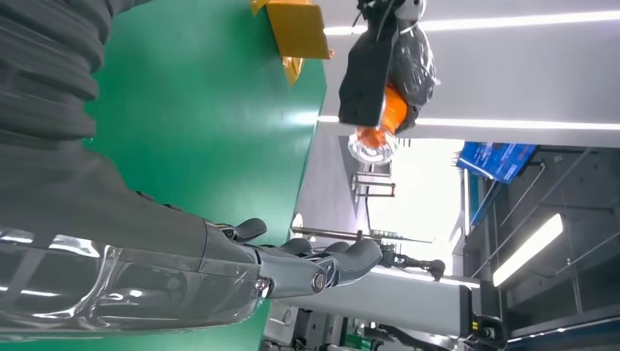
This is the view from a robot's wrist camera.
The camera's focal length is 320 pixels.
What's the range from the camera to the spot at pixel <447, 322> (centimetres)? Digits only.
125.6

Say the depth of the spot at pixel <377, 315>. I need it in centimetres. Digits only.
132.0

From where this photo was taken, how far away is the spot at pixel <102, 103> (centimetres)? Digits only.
30.9

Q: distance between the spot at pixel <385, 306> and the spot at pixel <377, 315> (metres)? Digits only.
0.050

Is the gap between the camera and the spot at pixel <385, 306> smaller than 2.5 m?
Yep

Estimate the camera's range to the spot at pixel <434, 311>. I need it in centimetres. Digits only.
128.3

